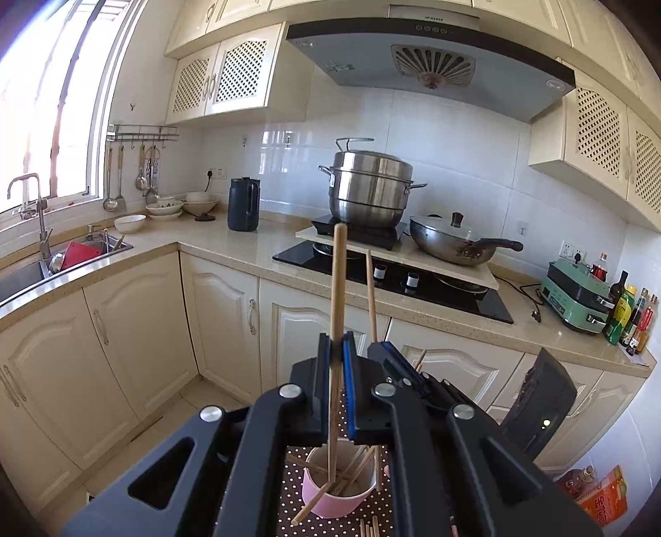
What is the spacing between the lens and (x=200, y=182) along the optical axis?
1416 millimetres

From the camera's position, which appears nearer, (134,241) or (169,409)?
(134,241)

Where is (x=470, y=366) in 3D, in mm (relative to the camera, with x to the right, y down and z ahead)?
(384, 251, 603)

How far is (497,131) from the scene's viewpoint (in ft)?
2.63

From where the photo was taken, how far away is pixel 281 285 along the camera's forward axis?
0.73 meters

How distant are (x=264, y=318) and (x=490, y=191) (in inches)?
41.14

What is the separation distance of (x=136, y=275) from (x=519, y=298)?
1395 millimetres

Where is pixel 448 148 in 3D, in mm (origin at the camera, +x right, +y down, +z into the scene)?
(499, -554, 917)

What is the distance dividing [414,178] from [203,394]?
4.752 feet

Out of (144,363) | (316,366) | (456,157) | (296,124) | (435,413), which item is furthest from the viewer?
(296,124)

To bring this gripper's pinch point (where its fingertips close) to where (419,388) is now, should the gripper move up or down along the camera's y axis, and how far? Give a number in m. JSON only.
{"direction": "down", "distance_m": 0.054}

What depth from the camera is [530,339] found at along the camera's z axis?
518 millimetres

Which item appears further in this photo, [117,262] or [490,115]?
[490,115]

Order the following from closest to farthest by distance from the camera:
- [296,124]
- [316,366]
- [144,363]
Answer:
[316,366], [144,363], [296,124]

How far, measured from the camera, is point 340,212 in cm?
81.7

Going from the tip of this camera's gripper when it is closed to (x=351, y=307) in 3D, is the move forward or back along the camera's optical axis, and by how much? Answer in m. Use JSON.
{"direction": "forward", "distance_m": 0.539}

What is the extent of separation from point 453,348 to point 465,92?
97.6 cm

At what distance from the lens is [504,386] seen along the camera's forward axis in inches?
22.79

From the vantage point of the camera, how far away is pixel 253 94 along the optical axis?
2.675 feet

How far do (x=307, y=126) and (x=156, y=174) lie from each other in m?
0.89

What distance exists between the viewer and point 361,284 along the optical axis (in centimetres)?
70.6

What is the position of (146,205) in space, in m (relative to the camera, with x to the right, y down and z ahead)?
(-1.037, -0.394, 1.092)

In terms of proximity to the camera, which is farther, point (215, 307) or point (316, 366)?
point (215, 307)

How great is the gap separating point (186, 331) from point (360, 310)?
2.683 feet

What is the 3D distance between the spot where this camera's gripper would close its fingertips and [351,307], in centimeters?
54.4

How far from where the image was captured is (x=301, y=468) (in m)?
0.29

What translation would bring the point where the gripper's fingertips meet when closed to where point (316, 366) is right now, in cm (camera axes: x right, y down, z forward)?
(-0.6, 0.1, -3.4)
